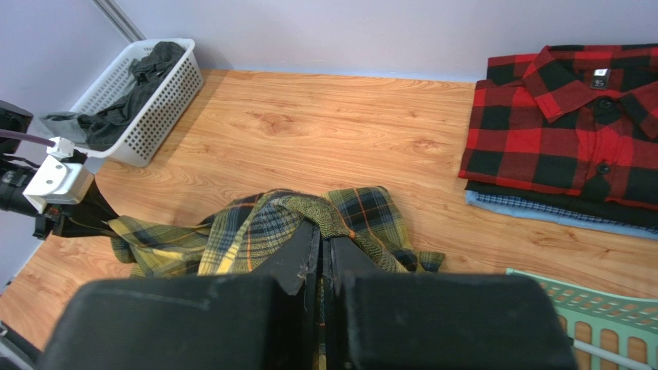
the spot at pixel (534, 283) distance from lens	0.034 metres
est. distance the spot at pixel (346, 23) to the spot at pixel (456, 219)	0.404 metres
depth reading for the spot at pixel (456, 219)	0.489 metres
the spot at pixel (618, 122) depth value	0.377 metres
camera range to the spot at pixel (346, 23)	0.615 metres
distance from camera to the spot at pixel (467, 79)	0.616 metres
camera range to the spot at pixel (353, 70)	0.713 metres
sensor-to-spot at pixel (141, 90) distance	0.783 metres
